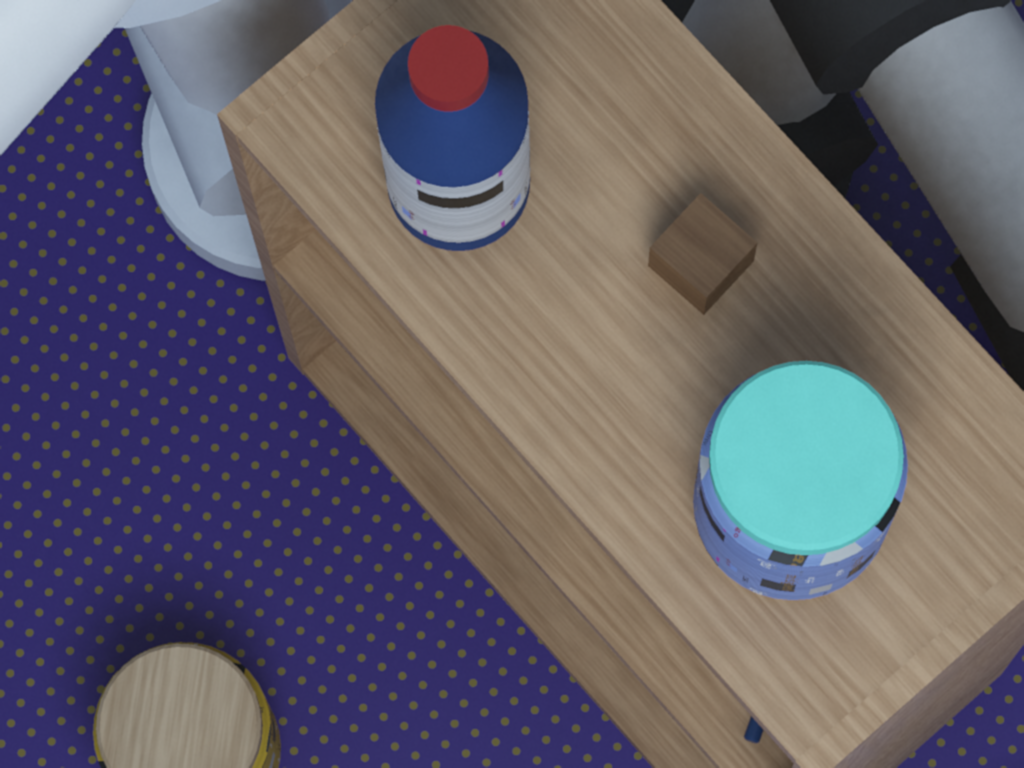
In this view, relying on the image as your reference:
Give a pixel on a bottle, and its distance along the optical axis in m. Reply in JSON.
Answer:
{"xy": [454, 138], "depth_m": 1.536}

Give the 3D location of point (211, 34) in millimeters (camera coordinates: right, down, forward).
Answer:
(-134, -155, 1791)

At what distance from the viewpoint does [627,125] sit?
5.506 ft

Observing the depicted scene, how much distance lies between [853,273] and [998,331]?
35.5 centimetres

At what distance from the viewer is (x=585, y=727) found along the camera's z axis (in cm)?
208.6

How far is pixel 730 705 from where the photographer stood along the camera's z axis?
1.85 metres

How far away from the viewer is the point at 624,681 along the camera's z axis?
2079mm

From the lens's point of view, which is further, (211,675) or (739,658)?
(211,675)

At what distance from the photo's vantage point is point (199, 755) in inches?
78.09

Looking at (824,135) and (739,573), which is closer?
(739,573)

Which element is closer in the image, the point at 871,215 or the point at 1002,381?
the point at 1002,381

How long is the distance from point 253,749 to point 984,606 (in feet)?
1.58

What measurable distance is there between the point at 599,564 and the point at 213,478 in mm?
321

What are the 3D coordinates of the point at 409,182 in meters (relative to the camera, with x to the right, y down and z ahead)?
(-0.040, -0.079, 1.583)

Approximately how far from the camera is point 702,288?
163.1cm

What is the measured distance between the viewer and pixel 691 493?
1644 mm

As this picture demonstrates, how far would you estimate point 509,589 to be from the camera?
2090 millimetres

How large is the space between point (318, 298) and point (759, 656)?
1.178ft
